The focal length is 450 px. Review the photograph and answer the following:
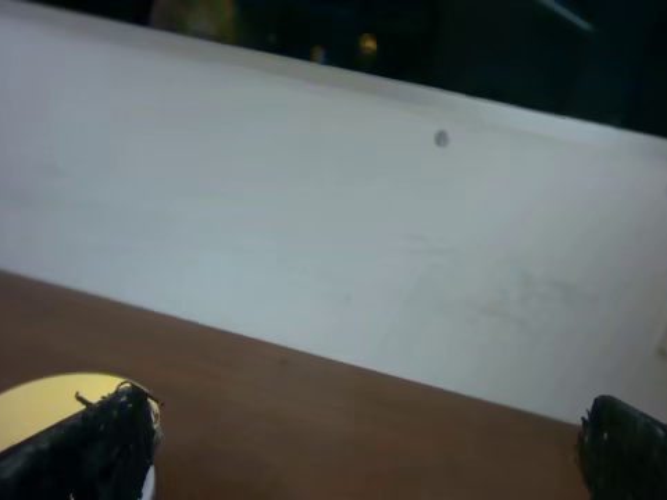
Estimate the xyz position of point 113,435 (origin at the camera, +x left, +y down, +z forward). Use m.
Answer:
(0.039, 0.033, 0.084)

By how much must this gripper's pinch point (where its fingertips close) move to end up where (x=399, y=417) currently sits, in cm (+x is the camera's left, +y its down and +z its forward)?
(-7.4, 17.1, 45.4)

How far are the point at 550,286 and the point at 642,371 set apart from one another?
0.170 metres

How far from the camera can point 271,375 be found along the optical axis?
587 mm

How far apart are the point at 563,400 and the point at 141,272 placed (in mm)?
626

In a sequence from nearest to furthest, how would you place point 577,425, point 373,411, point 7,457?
point 7,457 → point 373,411 → point 577,425

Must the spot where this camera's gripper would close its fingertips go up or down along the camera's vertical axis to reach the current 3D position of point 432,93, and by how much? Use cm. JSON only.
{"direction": "up", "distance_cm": 22.2}

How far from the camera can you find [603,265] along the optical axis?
1.758 ft

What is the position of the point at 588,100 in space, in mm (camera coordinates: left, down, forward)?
(-300, -176, 504)

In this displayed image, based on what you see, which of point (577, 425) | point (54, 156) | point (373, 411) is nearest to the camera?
point (373, 411)

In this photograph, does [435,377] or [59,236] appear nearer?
[435,377]

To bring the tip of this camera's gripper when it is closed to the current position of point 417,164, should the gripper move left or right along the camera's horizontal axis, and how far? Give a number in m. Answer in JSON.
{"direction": "right", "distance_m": 0.098}

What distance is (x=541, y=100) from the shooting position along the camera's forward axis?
0.515 metres

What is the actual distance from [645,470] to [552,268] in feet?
1.744

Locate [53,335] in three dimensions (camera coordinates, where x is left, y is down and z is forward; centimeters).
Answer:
(34.6, 10.6, 59.0)

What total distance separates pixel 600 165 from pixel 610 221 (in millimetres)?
70

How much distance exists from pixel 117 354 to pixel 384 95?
45.5 centimetres

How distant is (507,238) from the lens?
1.820 feet

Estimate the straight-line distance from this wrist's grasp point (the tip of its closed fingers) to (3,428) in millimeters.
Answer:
374

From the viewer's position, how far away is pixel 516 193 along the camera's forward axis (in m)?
0.539

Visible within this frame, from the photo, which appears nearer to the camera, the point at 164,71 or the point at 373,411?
the point at 373,411

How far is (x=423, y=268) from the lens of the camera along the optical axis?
58.9 centimetres

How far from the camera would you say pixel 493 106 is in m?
0.518

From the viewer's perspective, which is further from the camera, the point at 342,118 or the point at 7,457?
the point at 342,118

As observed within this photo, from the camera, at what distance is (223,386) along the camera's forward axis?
54.9 centimetres

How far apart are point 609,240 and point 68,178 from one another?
734mm

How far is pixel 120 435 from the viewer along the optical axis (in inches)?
3.42
